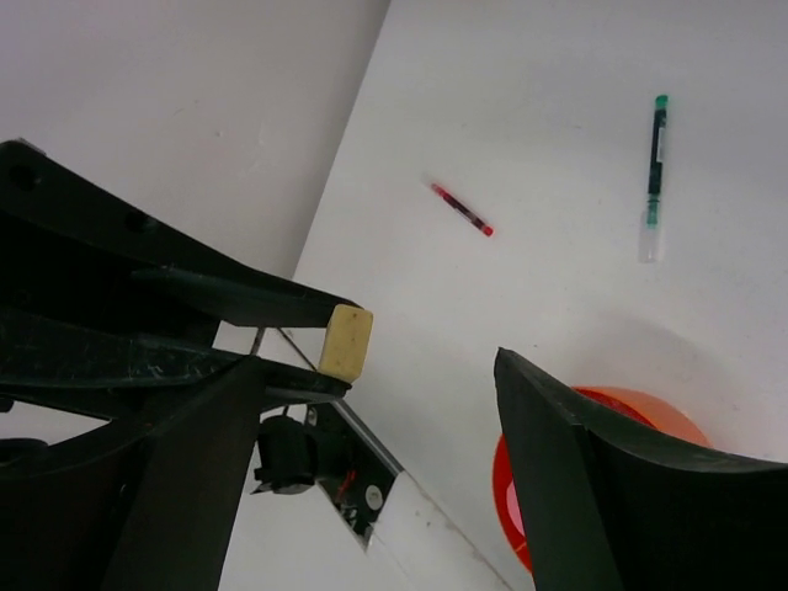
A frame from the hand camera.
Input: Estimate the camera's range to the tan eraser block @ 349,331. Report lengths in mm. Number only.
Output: 156
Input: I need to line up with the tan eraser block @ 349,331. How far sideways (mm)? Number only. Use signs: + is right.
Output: -10
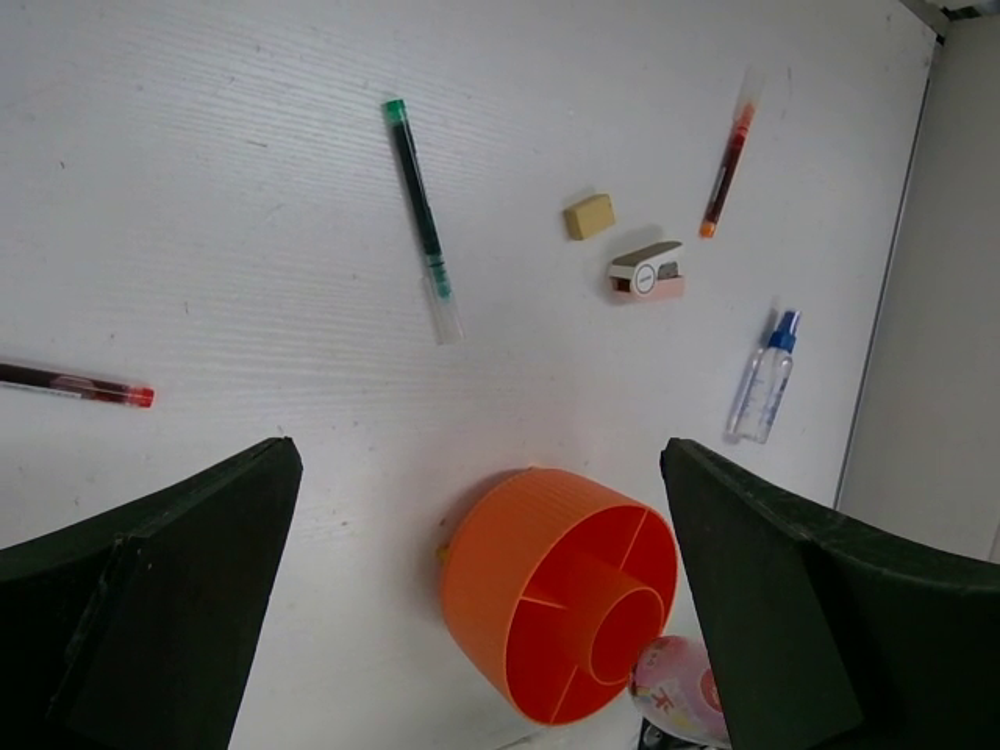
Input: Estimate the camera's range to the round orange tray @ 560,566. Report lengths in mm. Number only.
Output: 385
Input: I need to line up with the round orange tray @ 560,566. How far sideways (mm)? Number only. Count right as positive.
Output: +41
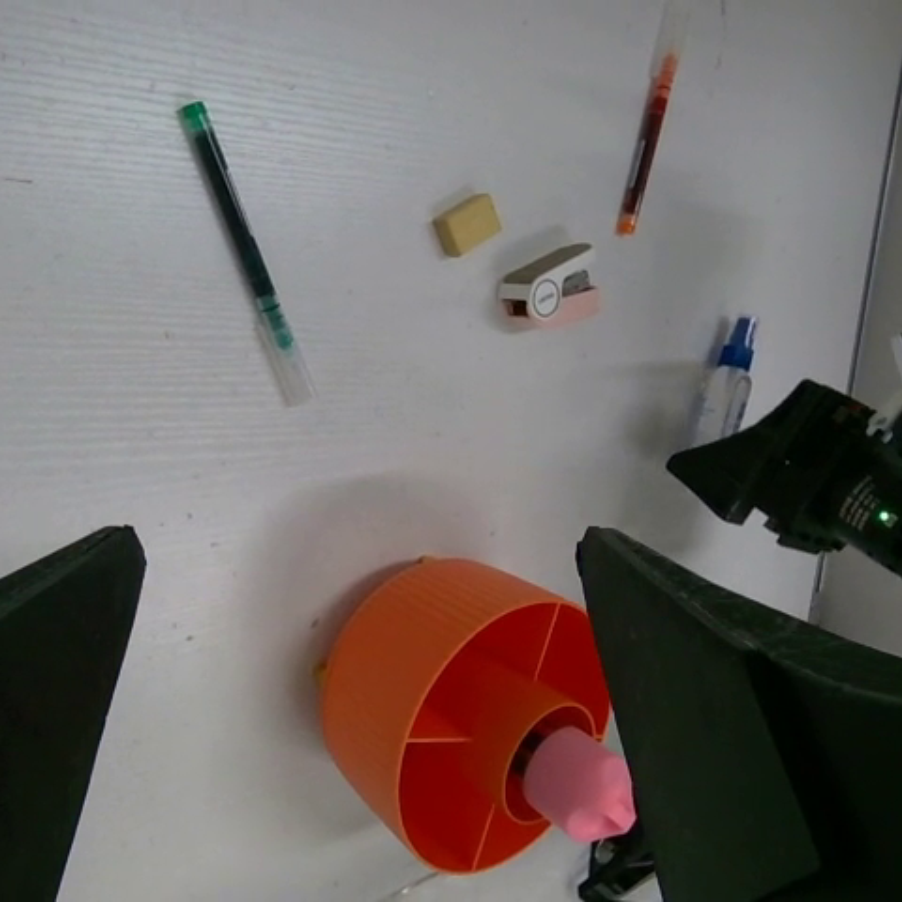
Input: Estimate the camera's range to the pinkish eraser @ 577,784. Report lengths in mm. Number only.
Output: 318
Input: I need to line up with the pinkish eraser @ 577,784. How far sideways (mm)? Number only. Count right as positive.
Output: +88
